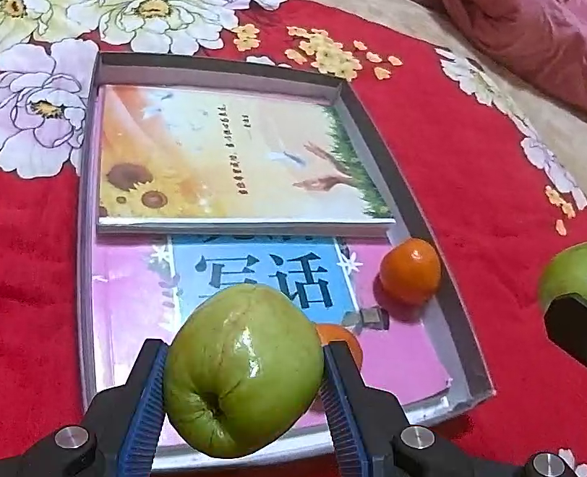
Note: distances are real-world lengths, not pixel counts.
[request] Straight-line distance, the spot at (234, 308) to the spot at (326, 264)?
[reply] That's roughly 19.4cm.
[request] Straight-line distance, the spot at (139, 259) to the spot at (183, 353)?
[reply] That's roughly 16.2cm.
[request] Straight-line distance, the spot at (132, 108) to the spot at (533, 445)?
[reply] That's roughly 38.4cm.
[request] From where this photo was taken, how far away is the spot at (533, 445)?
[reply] I'd estimate 25.9cm.
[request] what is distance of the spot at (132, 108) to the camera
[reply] I'd estimate 30.9cm.
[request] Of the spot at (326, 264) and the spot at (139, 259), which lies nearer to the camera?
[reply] It looks like the spot at (139, 259) is nearer.
